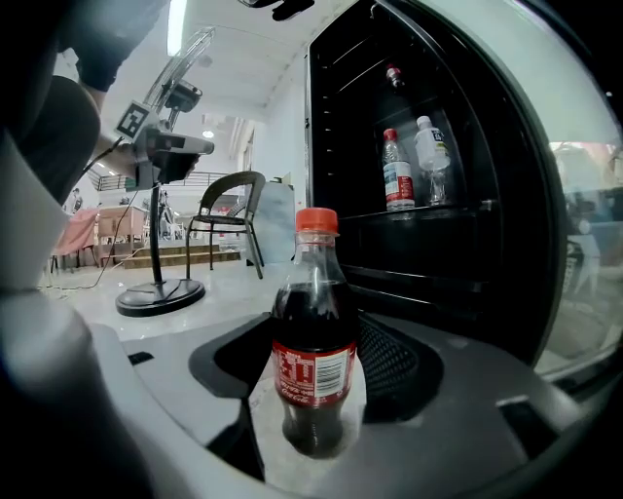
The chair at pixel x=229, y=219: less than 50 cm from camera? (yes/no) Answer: No
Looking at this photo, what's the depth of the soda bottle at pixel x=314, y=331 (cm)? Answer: 7.3 cm
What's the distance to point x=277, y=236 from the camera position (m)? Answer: 1.508 m
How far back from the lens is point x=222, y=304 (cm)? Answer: 48.0 cm
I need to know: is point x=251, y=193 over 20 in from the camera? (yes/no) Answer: Yes
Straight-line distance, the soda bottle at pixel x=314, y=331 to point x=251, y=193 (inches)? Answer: 39.1 in
